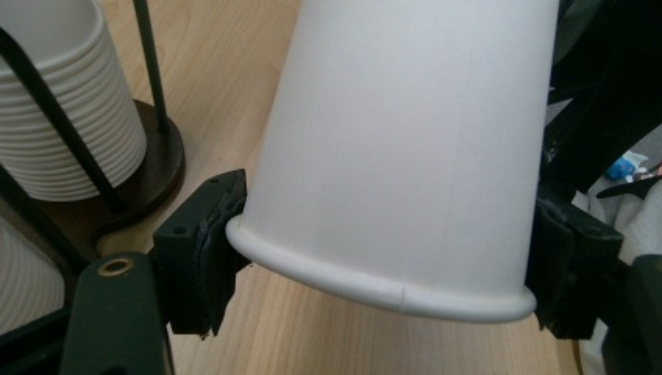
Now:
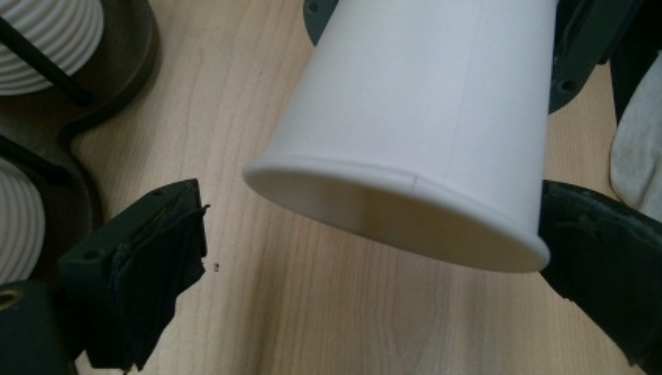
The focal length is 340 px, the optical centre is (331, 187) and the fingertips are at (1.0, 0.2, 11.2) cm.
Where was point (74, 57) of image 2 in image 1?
[120, 174]
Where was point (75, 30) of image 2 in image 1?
[126, 155]
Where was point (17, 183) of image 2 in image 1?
[50, 271]
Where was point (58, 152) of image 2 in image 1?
[87, 248]
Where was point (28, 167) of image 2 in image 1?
[62, 256]
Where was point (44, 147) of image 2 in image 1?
[77, 244]
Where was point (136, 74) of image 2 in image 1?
[163, 190]
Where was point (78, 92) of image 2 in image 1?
[116, 201]
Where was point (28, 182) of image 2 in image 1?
[57, 271]
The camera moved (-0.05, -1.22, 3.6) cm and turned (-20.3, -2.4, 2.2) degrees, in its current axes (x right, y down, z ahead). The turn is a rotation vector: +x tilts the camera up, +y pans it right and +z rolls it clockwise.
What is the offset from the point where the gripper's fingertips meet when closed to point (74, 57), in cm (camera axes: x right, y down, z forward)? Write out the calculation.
In image 1: (120, 174)
Lens distortion: small
Without the rotation = (120, 174) rotated by (20.3, 2.4, -2.2) degrees = (122, 57)
Disparity in x = 122 - 74 = 48 px
Pixels from centre = 122 - 331 = -209 px
Depth = (focal length × move right - pixels from centre × move ahead) / disparity = (340 × (-0.05) - (-209) × 3.6) / 48 = (-17 - (-752.4)) / 48 = 735.4 / 48 = 15.3 cm
Right of the camera ≈ -11.7 cm
Down from the camera ≈ -6.0 cm
Offset = (right, down, depth) - fingertips = (-11.7, -6.0, 15.3) - (1.0, 0.2, 11.2) = (-12.7, -6.2, 4.1) cm
Is that point where the fingertips would close? no
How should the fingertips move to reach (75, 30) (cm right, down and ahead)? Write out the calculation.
In image 1: (126, 155)
Lens distortion: small
Without the rotation = (126, 155) rotated by (20.3, 2.4, -2.2) degrees = (123, 35)
Disparity in x = 123 - 75 = 48 px
Pixels from centre = 123 - 331 = -208 px
Depth = (focal length × move right - pixels from centre × move ahead) / disparity = (340 × (-0.05) - (-208) × 3.6) / 48 = (-17 - (-748.8)) / 48 = 731.8 / 48 = 15.2 cm
Right of the camera = (x - centre x) × depth / focal length = (75 - 331) × 15.2 / 340 = -11.4 cm
Down from the camera = (y - centre y) × depth / focal length = (30 - 187) × 15.2 / 340 = -7.0 cm
Offset = (right, down, depth) - fingertips = (-11.4, -7.0, 15.2) - (1.0, 0.2, 11.2) = (-12.4, -7.2, 4.0) cm
Is that point where the fingertips would close? no
